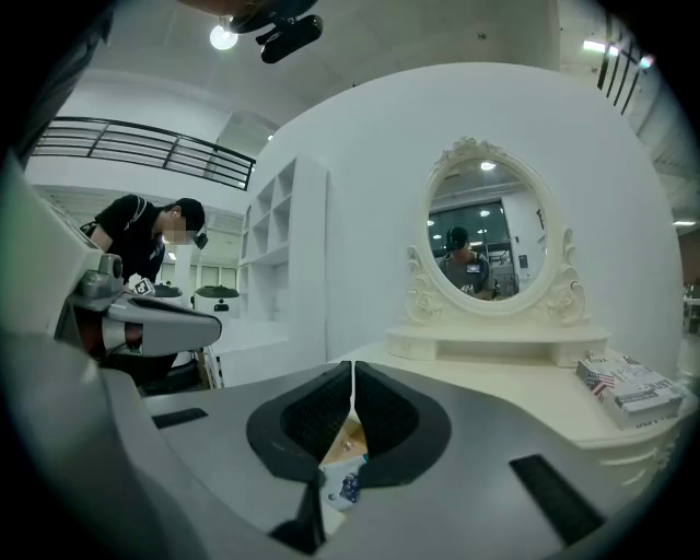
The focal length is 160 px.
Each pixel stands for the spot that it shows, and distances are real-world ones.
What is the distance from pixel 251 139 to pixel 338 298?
4.339 meters

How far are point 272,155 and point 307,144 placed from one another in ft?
3.321

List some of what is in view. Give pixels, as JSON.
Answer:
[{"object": "person", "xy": [149, 241]}]

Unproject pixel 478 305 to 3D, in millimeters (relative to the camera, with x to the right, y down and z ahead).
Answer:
(425, 83, 479)

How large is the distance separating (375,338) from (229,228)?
11.612ft

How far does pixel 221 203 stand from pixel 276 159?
3.883 ft

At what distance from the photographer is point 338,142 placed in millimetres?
1016

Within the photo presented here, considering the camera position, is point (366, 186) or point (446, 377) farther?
point (366, 186)

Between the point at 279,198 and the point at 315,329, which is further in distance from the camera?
the point at 279,198

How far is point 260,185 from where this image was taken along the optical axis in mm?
1969

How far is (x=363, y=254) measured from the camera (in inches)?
32.54

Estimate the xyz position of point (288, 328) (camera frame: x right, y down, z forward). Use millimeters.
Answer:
(-334, 245, 802)

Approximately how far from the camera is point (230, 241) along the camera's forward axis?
3.627 metres

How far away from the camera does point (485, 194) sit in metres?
0.500

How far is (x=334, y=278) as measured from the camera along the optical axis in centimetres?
94.8

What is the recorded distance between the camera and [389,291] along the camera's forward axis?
72.7 cm

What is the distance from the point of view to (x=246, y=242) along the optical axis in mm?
1369
